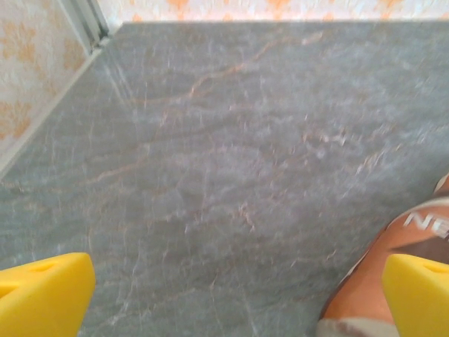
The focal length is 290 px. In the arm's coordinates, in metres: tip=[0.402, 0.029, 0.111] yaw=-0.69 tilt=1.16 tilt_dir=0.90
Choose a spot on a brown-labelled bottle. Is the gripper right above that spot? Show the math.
Brown-labelled bottle: pixel (367, 285)
Where the gripper would land: (247, 329)
Offset right in the image ~ 0.055 m
Offset up in the image ~ 0.006 m
Image right, in the arm's axes = (cos(yaw), sin(yaw)) = (cos(-0.69), sin(-0.69)) = (0.771, -0.637)
Image up, in the arm's axes = (-sin(yaw), cos(yaw)) = (0.637, 0.771)
Move = offset right * image right + offset up * image up = 0.055 * (0.771, -0.637) + 0.006 * (0.637, 0.771) = (0.046, -0.030) m
Goal = tip + move = (0.402, 0.029) + (0.046, -0.030) = (0.448, -0.001) m
Distance to move = sqrt(0.046**2 + (-0.030)**2) = 0.055 m
Lined up (within 0.02 m)? 0.055 >= 0.02, so no
